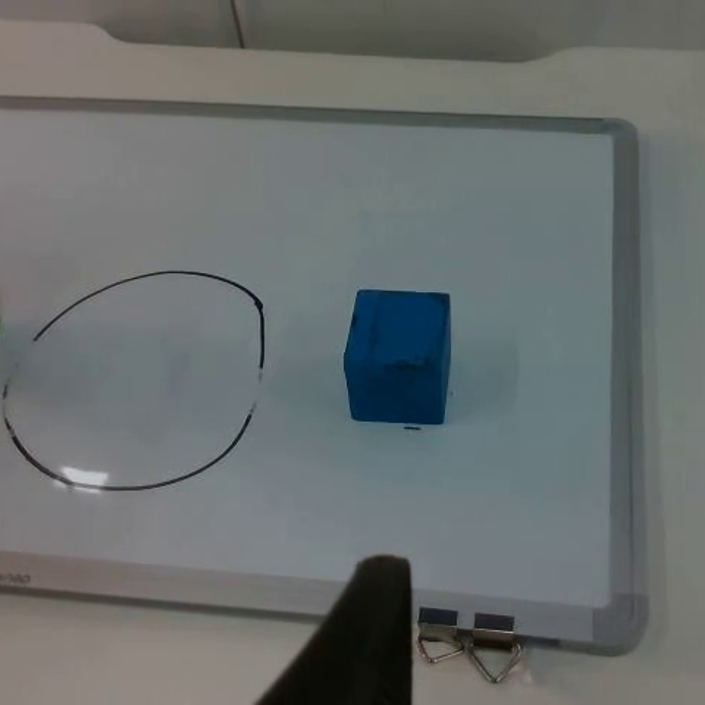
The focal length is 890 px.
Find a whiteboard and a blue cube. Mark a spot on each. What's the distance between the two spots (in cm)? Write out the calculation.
Whiteboard: at (569, 294), depth ≈ 53.8 cm
Blue cube: at (398, 356), depth ≈ 44.2 cm
Offset across the image ≈ 10.5 cm
Depth offset = 53.8 - 44.2 = 9.6 cm
Total distance = √(offset across the image² + depth offset²) = √(10.5² + 9.6²) = 14.2 cm
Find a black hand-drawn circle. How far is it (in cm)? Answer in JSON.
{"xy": [132, 378], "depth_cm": 50.6}
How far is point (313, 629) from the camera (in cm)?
41.2
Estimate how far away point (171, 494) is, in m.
0.456
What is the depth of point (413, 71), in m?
0.709
